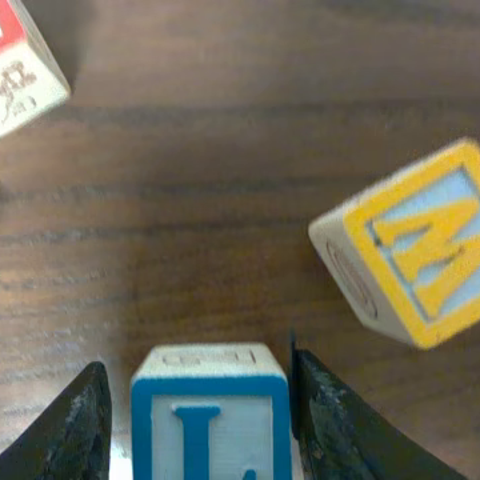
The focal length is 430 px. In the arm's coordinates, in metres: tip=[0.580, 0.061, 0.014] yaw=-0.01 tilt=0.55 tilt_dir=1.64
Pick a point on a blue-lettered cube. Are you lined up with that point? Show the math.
Blue-lettered cube: pixel (210, 388)
Spot straight below the gripper: (187, 396)
Error right in the image ≈ 0.005 m
Error up in the image ≈ 0.004 m
Image right, in the arm's axes = (cos(yaw), sin(yaw)) = (cos(-0.01), sin(-0.01)) = (1.000, -0.010)
Image up, in the arm's axes = (-sin(yaw), cos(yaw)) = (0.010, 1.000)
Move = error right × image right + error up × image up = 0.005 × (1.000, -0.010) + 0.004 × (0.010, 1.000) = (0.005, 0.004) m
New position = tip + move = (0.580, 0.061) + (0.005, 0.004) = (0.585, 0.065) m
Distance to move = √(0.005² + 0.004²) = 0.006 m
Lined up (within 0.02 m)? 0.006 < 0.02, so yes
